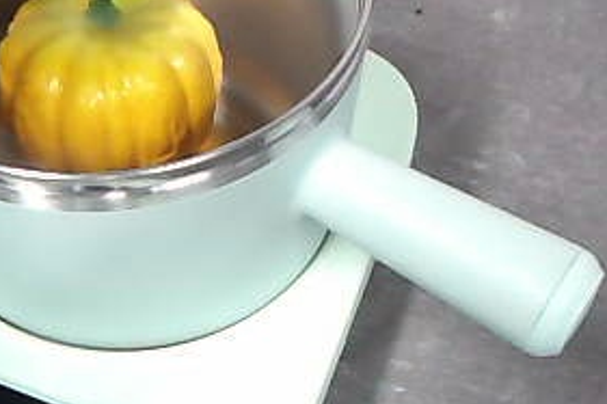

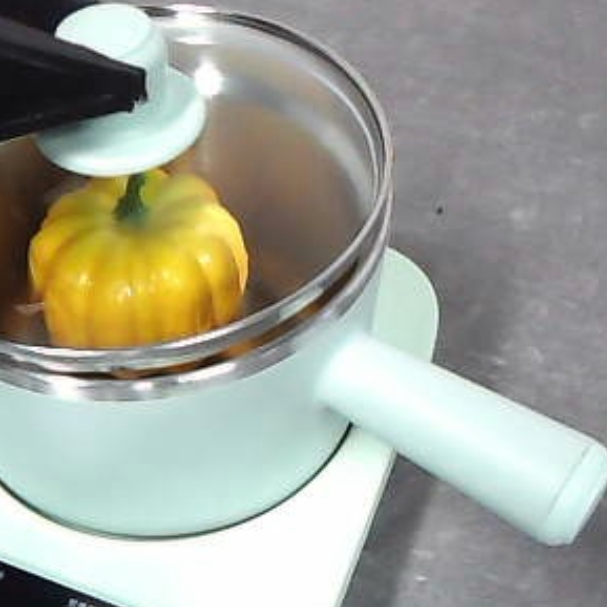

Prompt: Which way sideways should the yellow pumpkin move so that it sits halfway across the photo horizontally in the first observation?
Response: Right.

